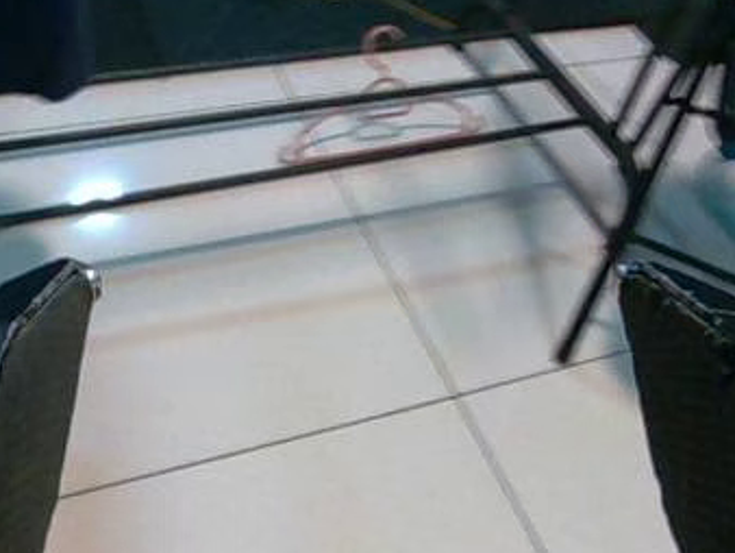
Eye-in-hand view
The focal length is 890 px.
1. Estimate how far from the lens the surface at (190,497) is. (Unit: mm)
865 mm, roughly.
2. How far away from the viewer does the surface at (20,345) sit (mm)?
I'd estimate 85 mm.
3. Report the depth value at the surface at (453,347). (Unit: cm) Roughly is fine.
Roughly 105 cm from the viewpoint.
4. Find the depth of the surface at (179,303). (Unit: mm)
The camera is 995 mm from the surface at (179,303).
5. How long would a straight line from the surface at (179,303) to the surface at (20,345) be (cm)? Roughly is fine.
About 93 cm, straight-line.
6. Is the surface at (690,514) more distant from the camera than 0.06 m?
yes
